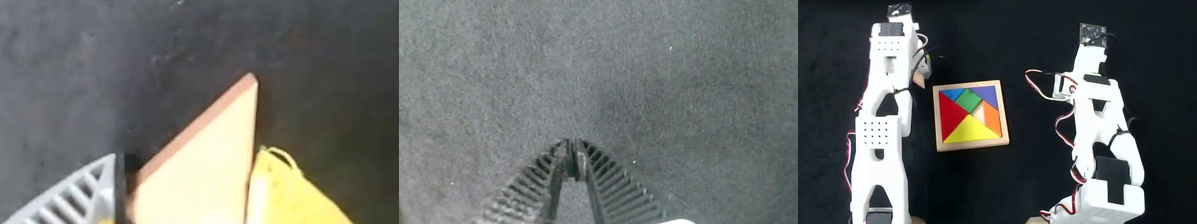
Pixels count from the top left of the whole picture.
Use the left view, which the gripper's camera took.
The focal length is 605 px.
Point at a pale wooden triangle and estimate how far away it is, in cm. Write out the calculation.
Location: (199, 195)
Opposite edges: (135, 184), (247, 193)
Size in the image = sqrt((247 - 135)^2 + (193 - 184)^2) = 112 px
True size: about 2.2 cm
Depth = focal length * true size / size in the image = 605 * 2.2 / 112 = 11.9 cm
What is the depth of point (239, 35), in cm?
10.6
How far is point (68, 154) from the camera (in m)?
0.116
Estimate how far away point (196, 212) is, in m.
0.119
